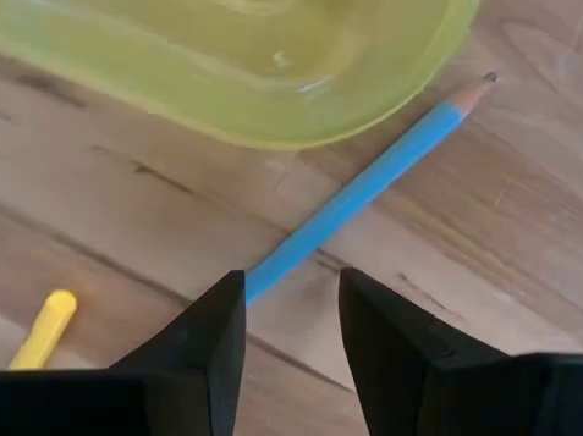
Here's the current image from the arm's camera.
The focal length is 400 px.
how much to nudge the hand left or right for the blue pencil at (x=368, y=186)
0.8 inches right
How far forward must the end effector still travel before its fingertips draw even with the blue pencil at (x=368, y=186)?
0.3 inches
